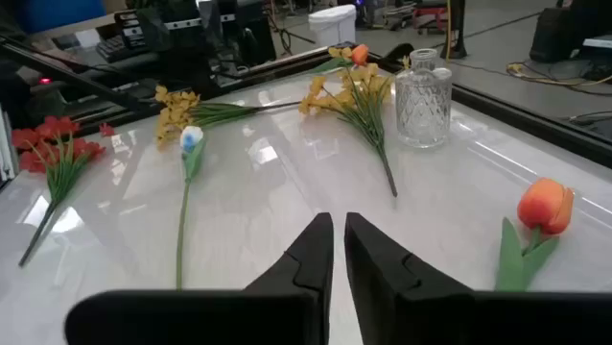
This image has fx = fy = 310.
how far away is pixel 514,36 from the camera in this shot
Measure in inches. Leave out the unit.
122.5
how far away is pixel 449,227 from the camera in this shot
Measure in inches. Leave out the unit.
10.8
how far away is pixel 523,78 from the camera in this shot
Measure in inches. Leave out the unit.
92.9
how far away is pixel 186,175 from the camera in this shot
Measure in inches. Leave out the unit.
16.2
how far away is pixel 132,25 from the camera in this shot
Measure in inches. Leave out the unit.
18.2
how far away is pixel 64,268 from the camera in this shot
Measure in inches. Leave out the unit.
13.1
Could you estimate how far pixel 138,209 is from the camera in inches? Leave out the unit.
15.7
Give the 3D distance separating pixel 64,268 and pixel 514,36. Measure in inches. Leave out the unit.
155.8
